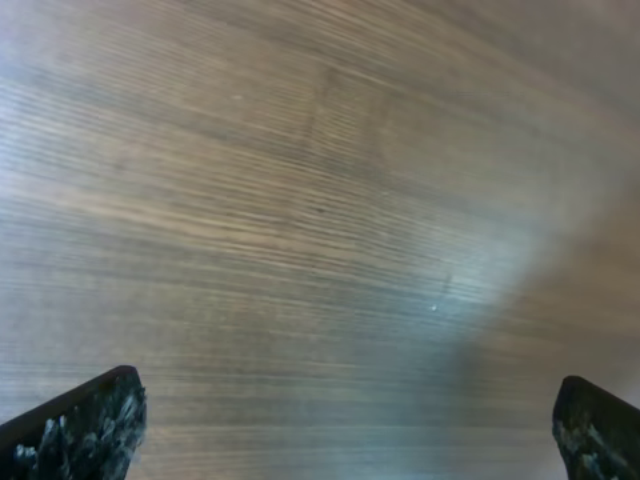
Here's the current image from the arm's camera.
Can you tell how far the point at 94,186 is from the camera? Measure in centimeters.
Approximately 18.6cm.

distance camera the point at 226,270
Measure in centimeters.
Approximately 20.8cm.

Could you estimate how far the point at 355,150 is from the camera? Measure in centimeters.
Approximately 22.5cm.

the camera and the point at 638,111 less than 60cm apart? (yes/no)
Yes.

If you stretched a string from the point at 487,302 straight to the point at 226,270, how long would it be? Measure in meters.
Approximately 0.162m.

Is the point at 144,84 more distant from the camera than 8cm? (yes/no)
Yes.

